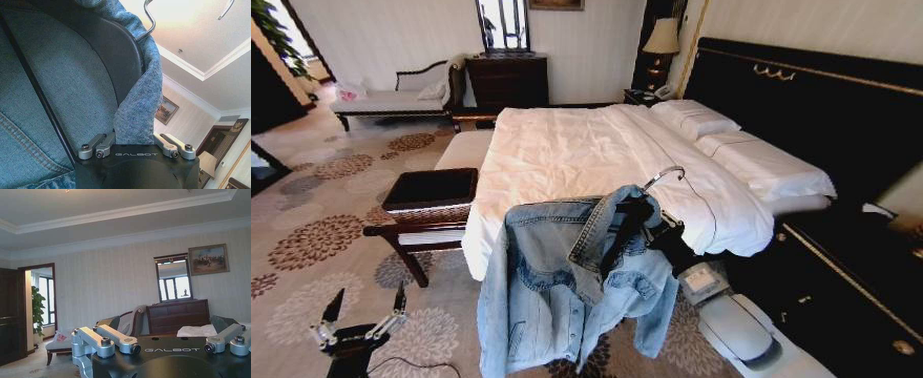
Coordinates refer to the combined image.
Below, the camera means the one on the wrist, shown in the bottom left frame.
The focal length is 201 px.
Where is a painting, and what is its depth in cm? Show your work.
Position in the image: (209, 259)
Edges: (189, 262), (227, 257)
Span in the image = √((227 - 189)² + (262 - 257)²) = 38 px
Physical span ≈ 81.4 cm
Depth = focal length · physical span / span in the image = 201 · 81.4 / 38 = 430.6 cm
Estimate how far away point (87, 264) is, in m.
4.469
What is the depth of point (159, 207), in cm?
348.8
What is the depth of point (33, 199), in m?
2.862
